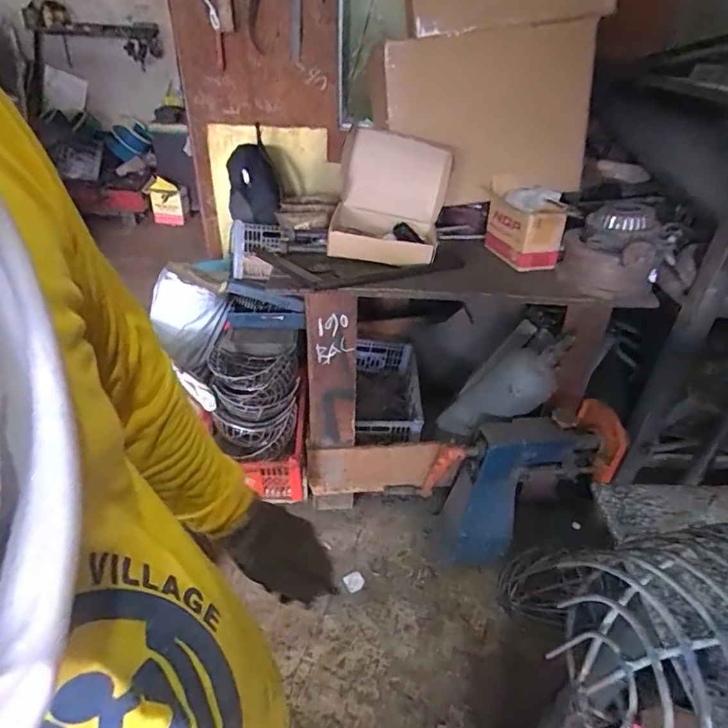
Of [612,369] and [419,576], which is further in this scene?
[612,369]

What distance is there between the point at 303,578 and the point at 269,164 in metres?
1.543

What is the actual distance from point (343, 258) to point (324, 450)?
1.740ft

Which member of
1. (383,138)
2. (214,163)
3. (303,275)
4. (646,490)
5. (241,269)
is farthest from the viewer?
(214,163)

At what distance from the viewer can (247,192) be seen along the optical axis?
1772 millimetres

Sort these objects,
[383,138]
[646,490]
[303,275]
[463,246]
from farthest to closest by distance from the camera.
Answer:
[463,246], [383,138], [303,275], [646,490]

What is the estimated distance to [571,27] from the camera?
126.3 centimetres

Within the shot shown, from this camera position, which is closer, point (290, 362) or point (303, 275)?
point (303, 275)

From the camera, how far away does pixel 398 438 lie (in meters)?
1.531

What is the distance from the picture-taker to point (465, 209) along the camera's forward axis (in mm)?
1468

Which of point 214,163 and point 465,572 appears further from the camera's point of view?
point 214,163

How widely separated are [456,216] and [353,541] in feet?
3.323

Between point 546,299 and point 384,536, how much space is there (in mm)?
824

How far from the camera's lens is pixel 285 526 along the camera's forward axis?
0.549 metres

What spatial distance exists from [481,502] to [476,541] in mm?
119

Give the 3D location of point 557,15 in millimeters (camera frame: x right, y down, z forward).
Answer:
(483, -870, 1256)

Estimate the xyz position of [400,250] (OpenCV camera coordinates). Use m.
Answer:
(0.090, -0.280, 1.242)

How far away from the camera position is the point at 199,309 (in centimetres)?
164.7

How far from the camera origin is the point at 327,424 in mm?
1385

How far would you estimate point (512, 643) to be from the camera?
4.018 ft

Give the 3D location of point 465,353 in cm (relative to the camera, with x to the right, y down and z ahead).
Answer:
(38.7, -4.0, 191.5)

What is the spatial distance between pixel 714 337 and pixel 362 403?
3.335 ft

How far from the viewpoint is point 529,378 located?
1242mm
